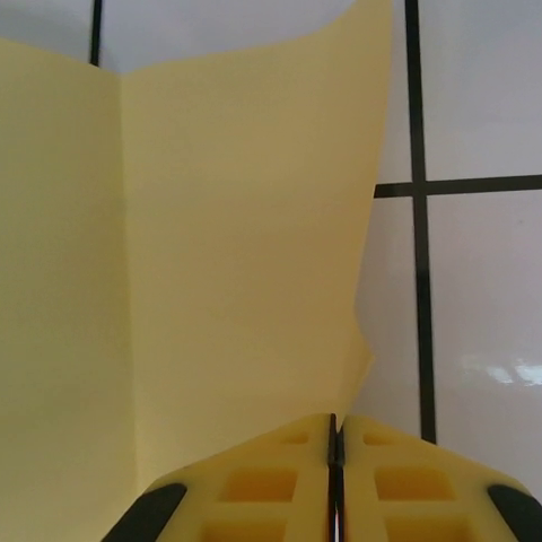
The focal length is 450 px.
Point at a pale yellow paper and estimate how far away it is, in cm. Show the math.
Pixel: (254, 143)
Opposite edges: (128, 247), (363, 237)
Span in pixels = sqrt((363 - 128)^2 + (247 - 237)^2) = 235 px
True span ≈ 7.1 cm
Distance = focal length * true span / span in pixels = 450 * 7.1 / 235 = 13.6 cm
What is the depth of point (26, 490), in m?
0.11
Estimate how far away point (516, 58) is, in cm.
12.1
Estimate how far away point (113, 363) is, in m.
0.13
